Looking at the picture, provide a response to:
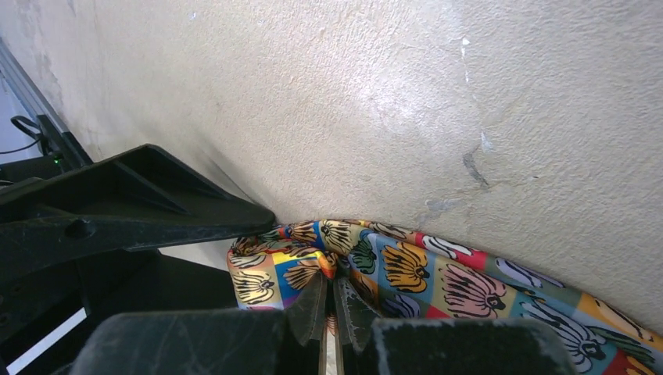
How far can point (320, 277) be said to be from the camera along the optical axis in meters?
0.134

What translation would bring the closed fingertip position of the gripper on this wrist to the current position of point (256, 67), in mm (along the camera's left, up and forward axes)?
(34, 91, 5)

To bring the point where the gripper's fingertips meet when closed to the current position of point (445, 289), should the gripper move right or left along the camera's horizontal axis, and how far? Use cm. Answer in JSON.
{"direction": "right", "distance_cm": 3.9}

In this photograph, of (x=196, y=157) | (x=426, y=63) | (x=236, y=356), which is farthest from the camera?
(x=196, y=157)

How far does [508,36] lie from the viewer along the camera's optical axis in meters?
0.084

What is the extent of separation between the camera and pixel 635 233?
0.263 ft

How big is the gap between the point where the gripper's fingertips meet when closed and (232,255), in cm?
4.4

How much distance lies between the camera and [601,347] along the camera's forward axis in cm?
8.9

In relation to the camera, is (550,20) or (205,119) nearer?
(550,20)

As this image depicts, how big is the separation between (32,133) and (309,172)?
515 mm

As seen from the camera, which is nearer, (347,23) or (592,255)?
(592,255)

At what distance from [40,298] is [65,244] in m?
0.046

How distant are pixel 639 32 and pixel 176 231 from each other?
160mm

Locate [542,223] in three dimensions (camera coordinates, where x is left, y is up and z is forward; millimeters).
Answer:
(-57, -9, 93)

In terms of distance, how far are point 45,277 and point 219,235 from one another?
0.078 meters

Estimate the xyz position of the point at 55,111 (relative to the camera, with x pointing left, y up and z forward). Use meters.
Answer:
(0.369, 0.106, 0.439)

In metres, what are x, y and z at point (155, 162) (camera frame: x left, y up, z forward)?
(0.095, 0.016, 0.177)

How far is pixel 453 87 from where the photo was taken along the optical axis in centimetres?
9.7

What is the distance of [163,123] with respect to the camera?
23.3 centimetres

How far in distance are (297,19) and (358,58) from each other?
0.032 m

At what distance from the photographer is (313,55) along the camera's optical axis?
0.416 ft

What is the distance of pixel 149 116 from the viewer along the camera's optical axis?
0.244 m

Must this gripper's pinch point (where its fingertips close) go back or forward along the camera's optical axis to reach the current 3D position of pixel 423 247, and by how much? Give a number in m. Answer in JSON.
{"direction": "back", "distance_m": 0.028}

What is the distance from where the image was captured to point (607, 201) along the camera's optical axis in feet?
0.268

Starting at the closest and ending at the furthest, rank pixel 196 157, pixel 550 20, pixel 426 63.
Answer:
pixel 550 20
pixel 426 63
pixel 196 157

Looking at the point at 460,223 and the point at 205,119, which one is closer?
the point at 460,223

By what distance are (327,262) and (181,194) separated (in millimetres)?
85
